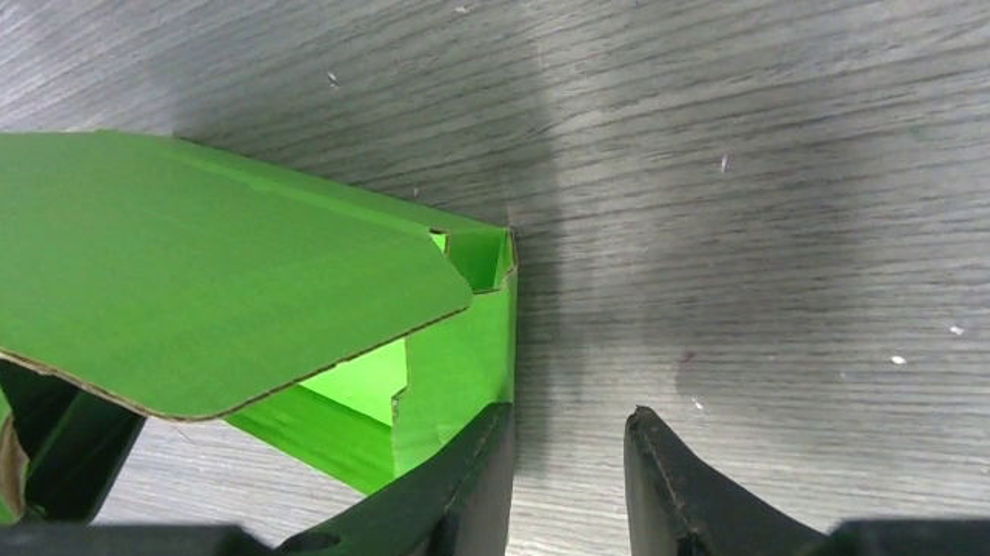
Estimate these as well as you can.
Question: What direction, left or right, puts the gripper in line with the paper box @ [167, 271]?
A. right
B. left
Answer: B.

